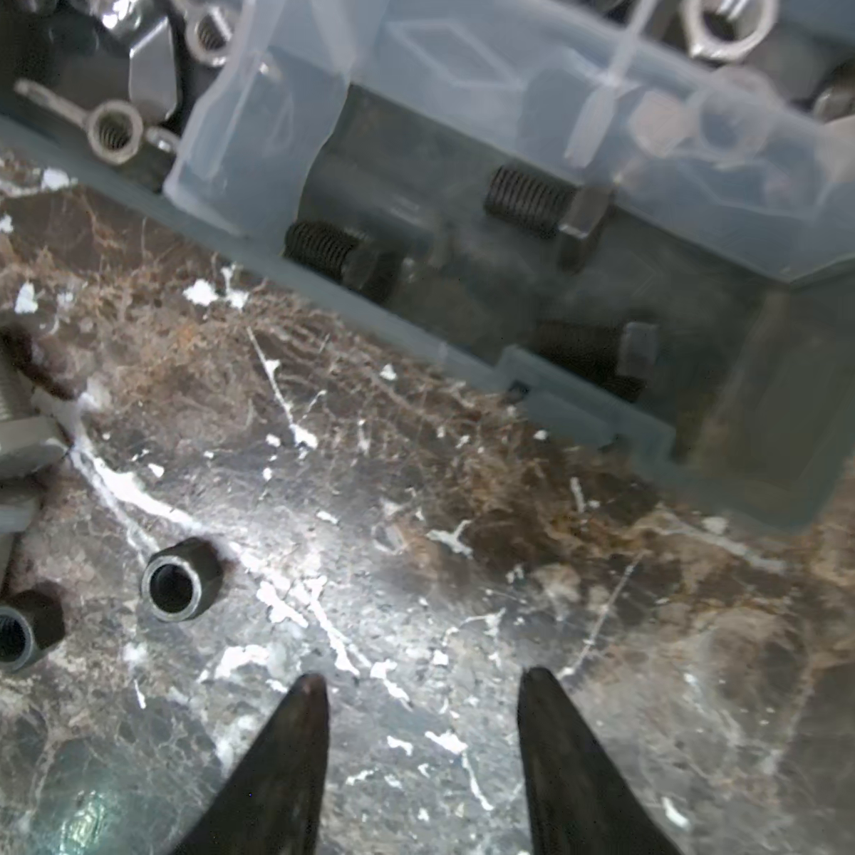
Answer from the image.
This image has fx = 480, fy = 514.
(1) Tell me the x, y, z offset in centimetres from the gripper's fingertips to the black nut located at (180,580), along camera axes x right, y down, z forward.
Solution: [-8.0, -0.1, 6.5]
